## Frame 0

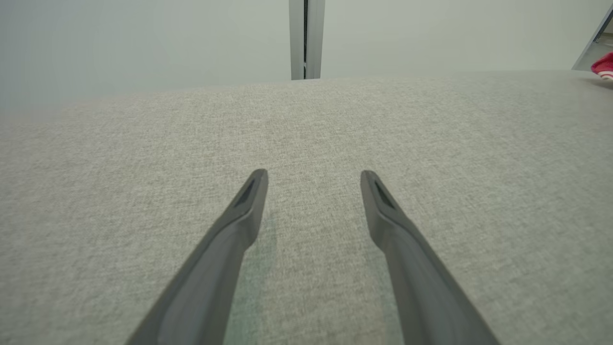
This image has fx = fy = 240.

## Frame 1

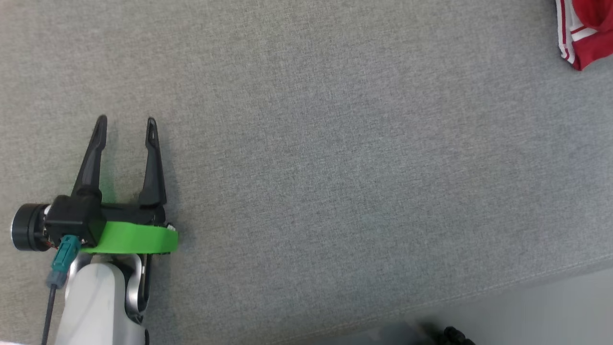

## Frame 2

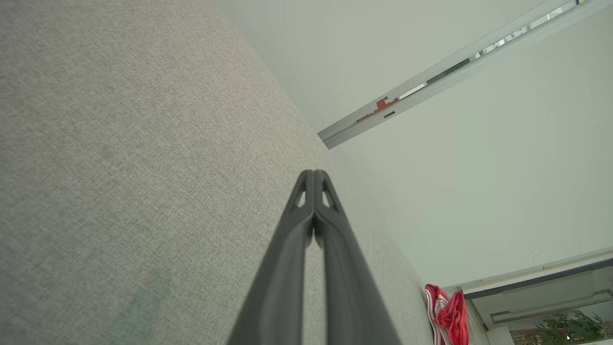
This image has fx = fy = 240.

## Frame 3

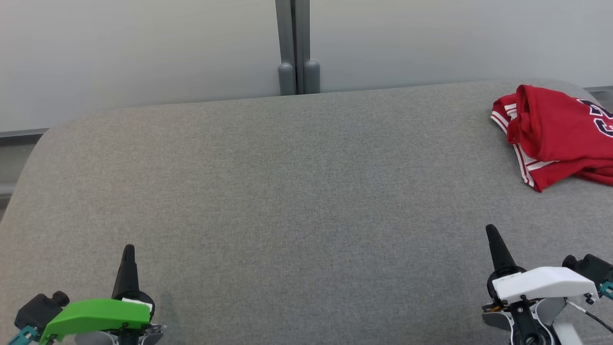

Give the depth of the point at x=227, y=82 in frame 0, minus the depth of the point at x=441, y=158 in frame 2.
-22.9 cm

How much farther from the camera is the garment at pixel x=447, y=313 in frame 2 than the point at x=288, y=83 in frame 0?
27.5 cm

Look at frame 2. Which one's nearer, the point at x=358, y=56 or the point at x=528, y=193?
the point at x=358, y=56

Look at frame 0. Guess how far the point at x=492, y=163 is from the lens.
around 14.9 cm

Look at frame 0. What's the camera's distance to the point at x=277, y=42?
around 52.9 cm

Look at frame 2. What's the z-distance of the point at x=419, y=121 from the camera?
around 73.4 cm

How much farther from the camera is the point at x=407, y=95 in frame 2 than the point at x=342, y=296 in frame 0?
60.6 cm

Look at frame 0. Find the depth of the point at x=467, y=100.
around 22.6 cm

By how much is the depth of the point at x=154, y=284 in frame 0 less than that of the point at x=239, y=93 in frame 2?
20.5 cm

